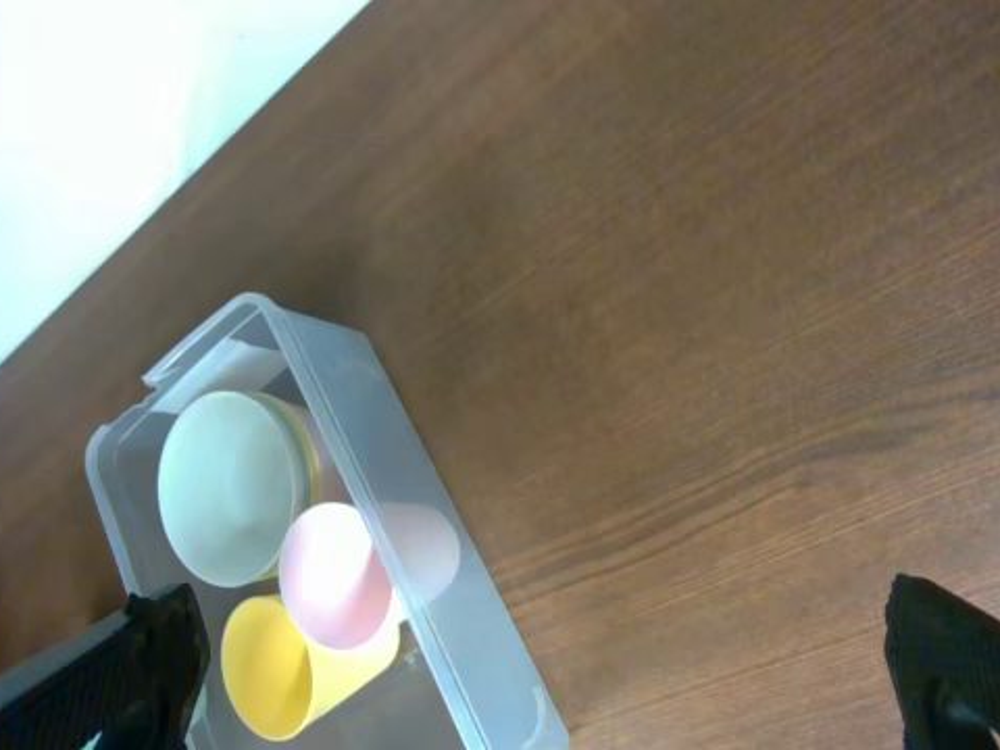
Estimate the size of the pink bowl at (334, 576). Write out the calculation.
Real span ≈ 7.4 cm
Edges: (302, 514), (361, 645)
Span in the image = √((361 − 302)² + (645 − 514)²) = 144 px
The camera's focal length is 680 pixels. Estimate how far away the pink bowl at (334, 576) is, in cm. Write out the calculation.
Depth = focal length × real span / span in the image = 680 × 7.4 / 144 = 34.9 cm
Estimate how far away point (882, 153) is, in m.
0.33
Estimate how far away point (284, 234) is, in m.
0.51
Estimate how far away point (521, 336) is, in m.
0.41
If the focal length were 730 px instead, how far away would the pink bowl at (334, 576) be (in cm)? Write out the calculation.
Depth = focal length × real span / span in the image = 730 × 7.4 / 144 = 37.5 cm
